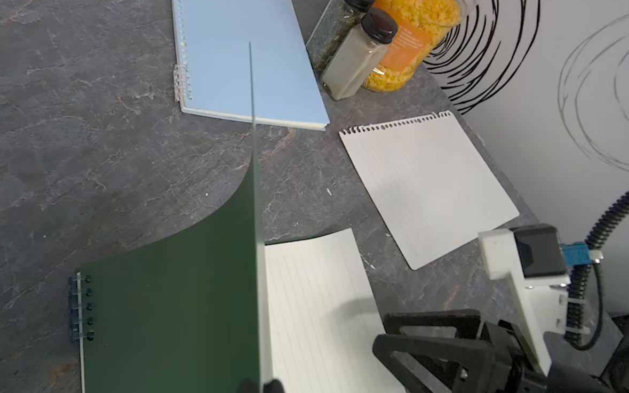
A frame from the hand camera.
For my depth test, please say which of the spot at pixel (514, 361) and the spot at pixel (161, 126) is the farther object. Answer: spot at pixel (161, 126)
How far is the spot at pixel (105, 229) to the spot at pixel (166, 112)? I need it in centimeters. Just the number. Answer: 13.6
Work out whether the spot at pixel (166, 112) or the spot at pixel (105, 229) is the more distant one. Answer: spot at pixel (166, 112)
Looking at this photo, would you say the spot at pixel (551, 239) is nearer to the camera than the spot at pixel (602, 46)? Answer: yes
Tell me the distance from the viewpoint to the spot at pixel (145, 222). I need it in centimeters. Just the number. Answer: 29.4
